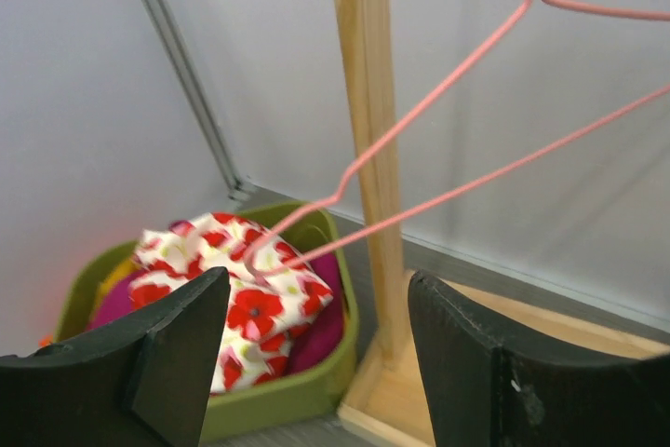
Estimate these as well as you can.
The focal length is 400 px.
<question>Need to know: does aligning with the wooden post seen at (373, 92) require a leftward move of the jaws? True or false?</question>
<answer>false</answer>
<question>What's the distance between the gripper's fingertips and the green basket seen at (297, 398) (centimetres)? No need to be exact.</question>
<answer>34cm</answer>
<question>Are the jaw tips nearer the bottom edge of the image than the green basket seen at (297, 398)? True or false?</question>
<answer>false</answer>
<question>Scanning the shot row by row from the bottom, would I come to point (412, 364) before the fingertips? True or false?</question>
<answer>true</answer>
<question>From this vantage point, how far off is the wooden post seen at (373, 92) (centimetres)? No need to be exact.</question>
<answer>28cm</answer>
